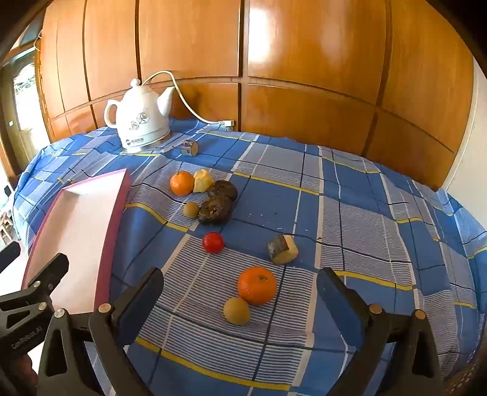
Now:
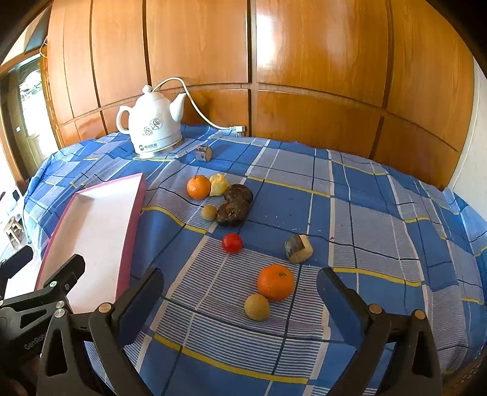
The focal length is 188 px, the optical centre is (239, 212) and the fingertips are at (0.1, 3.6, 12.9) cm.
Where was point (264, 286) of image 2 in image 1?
[244, 290]
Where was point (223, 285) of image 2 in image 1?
[203, 287]
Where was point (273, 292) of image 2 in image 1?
[253, 296]
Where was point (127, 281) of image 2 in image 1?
[107, 281]
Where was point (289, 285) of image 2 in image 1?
[271, 288]
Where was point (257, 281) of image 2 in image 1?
[238, 284]
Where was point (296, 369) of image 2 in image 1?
[277, 376]
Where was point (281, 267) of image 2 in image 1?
[262, 270]
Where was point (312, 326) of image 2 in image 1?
[295, 331]
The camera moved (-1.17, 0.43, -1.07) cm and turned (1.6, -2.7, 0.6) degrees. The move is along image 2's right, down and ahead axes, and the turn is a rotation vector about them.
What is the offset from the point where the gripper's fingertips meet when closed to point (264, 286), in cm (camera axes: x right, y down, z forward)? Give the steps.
In image 1: (244, 290)
Lens distortion: too large to triangulate
Depth by eye ≈ 17.5 cm
Right of the camera ≈ 2.5 cm
Down from the camera ≈ 7.4 cm
From the fingertips = (right, down, depth) - fingertips = (2.5, 7.4, 17.5) - (0.1, 3.6, 12.9) = (2.4, 3.8, 4.6) cm
Would closing now pinch that exact spot? no
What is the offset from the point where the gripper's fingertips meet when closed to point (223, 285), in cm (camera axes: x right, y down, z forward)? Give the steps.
In image 1: (203, 287)
Lens distortion: too large to triangulate
Depth by eye ≈ 20.1 cm
Right of the camera ≈ -1.8 cm
Down from the camera ≈ 8.3 cm
From the fingertips = (right, down, depth) - fingertips = (-1.8, 8.3, 20.1) - (0.1, 3.6, 12.9) = (-1.9, 4.7, 7.2) cm
Would closing now pinch that exact spot? no
